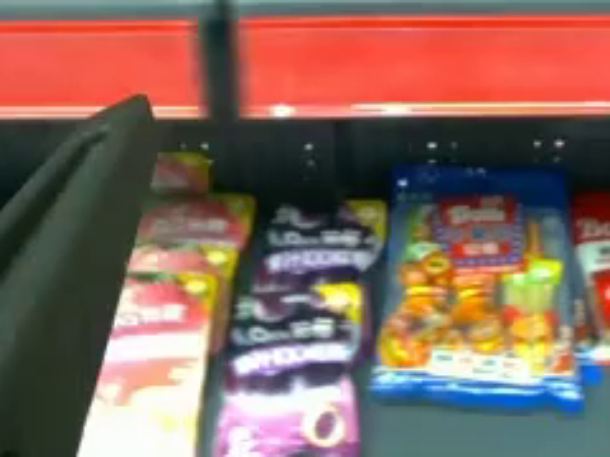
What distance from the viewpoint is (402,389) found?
25.56 inches

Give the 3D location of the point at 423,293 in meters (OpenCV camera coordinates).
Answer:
(0.100, 0.054, 0.689)

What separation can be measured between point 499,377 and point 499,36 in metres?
0.376

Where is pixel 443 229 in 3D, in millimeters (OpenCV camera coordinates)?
(122, 2, 721)

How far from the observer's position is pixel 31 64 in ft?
1.167

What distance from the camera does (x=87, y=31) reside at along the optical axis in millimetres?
346

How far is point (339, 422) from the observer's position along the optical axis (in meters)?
0.649

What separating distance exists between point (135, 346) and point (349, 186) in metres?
0.246

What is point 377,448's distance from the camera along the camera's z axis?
0.643 m

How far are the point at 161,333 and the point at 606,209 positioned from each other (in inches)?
16.14

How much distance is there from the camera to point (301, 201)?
0.801m

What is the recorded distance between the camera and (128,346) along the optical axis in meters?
0.697

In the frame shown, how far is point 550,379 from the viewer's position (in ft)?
2.067

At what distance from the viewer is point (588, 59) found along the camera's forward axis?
1.037 ft

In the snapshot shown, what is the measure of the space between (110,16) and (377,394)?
16.05 inches

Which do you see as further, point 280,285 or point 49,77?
point 280,285

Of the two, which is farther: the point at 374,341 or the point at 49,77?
the point at 374,341

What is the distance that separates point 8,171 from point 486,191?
461mm

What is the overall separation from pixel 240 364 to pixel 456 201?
0.765ft

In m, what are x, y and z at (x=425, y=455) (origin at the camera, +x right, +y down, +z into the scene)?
(0.093, 0.172, 0.635)
